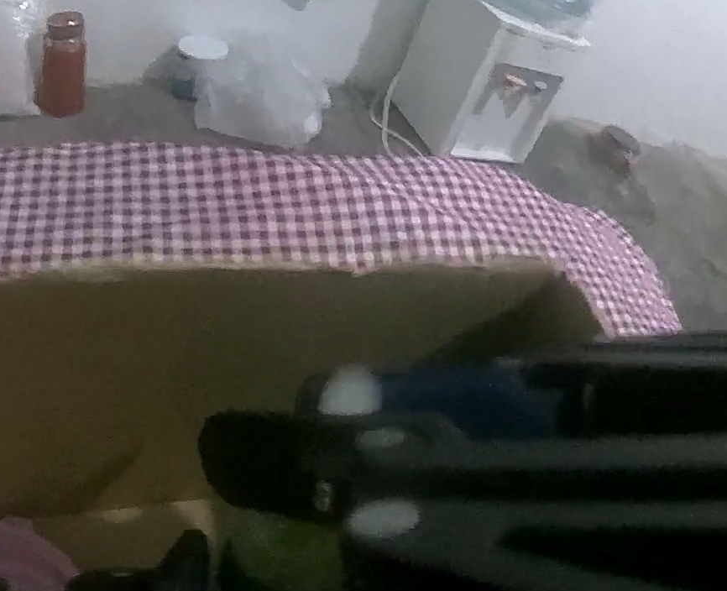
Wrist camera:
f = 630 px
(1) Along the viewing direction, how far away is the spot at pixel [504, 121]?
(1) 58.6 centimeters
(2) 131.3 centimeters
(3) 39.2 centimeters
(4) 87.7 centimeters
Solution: (2) 131.3 centimeters
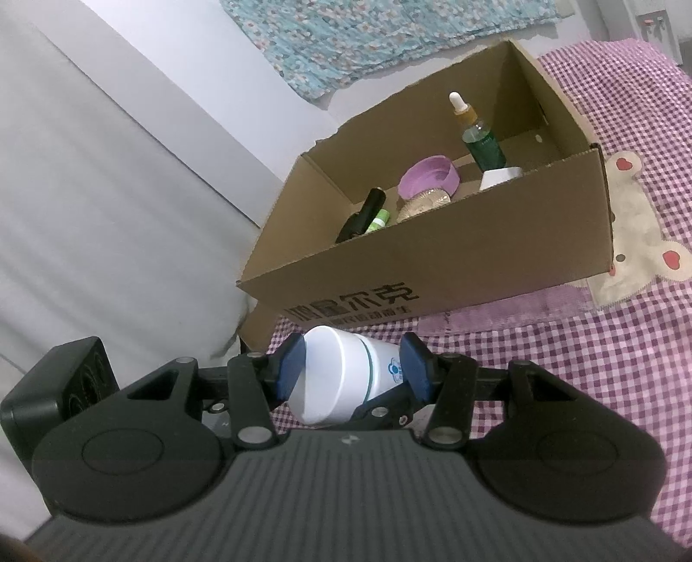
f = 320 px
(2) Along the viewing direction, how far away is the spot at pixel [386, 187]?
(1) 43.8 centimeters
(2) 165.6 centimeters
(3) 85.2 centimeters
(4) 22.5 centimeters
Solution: (1) 43.8 centimeters
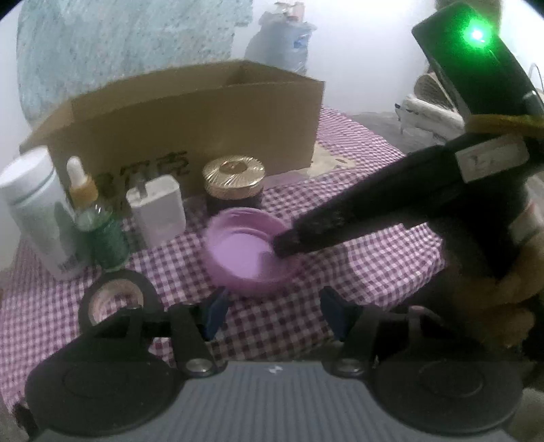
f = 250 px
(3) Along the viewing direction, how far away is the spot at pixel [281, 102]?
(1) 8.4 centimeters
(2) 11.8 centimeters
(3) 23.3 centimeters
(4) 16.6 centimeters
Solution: (3) 23.3 centimeters
